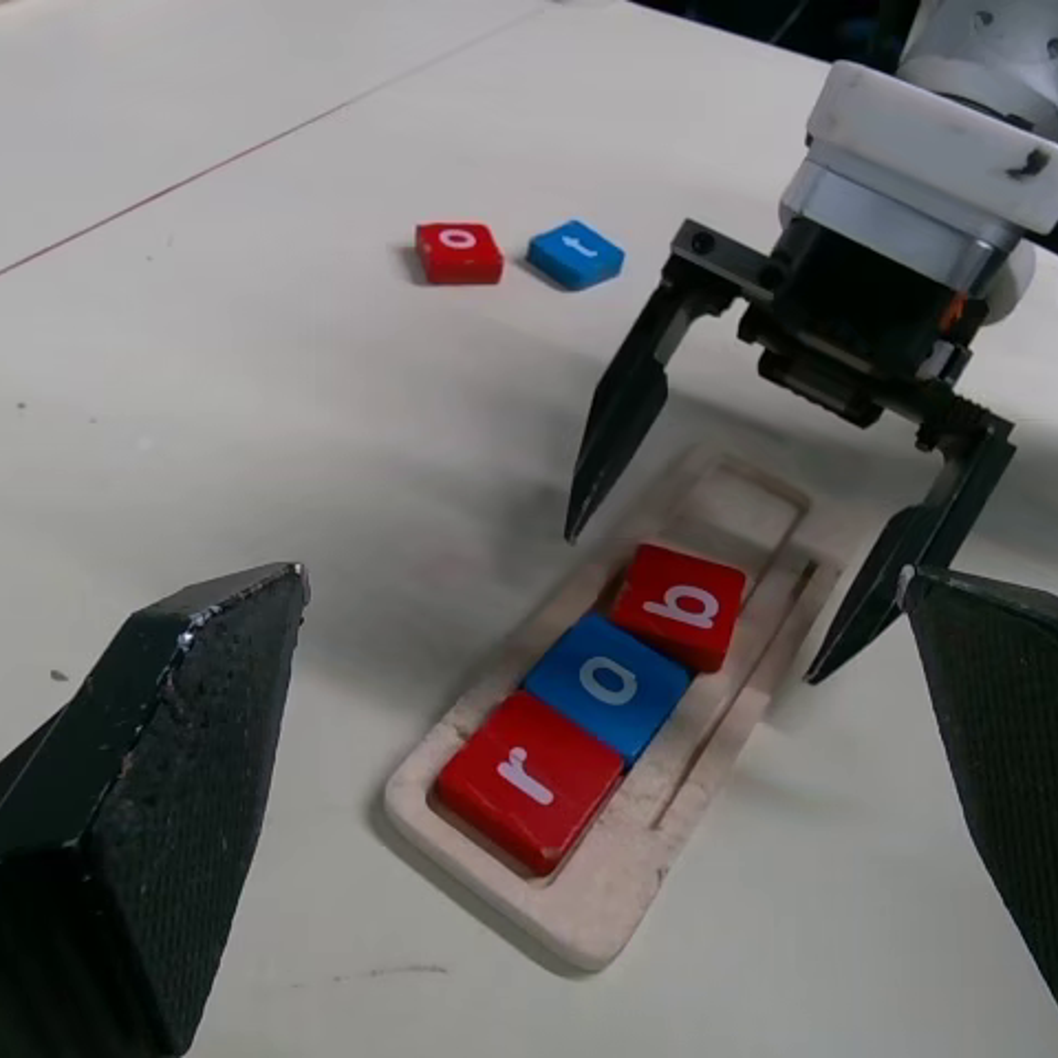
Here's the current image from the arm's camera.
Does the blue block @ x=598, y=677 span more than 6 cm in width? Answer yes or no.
No.
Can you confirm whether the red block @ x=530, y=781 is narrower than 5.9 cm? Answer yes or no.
Yes.
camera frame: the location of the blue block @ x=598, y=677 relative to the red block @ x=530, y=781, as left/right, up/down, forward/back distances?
1.8 cm right, then 2.0 cm up, then 2.4 cm forward.
